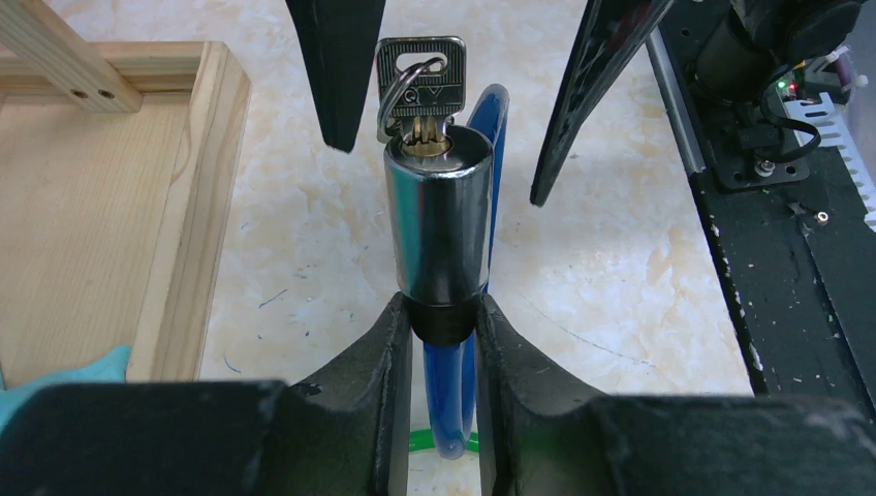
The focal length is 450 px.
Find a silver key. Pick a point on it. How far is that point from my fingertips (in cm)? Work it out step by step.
Where the fingertips would meet: pixel (445, 306), depth ≈ 14.9 cm
Silver key: pixel (420, 90), depth ≈ 9.1 cm
Ahead = object depth − fingertip depth = 9.1 − 14.9 = -5.8 cm
Right of the fingertips ≈ -0.5 cm
Down from the fingertips ≈ -5.1 cm
Distance = √(ahead² + right² + down²) = √((-5.8)² + (-0.5)² + (-5.1)²) = 7.7 cm
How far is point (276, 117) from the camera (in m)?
0.387
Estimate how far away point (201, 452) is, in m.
0.030
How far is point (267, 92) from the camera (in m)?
0.396
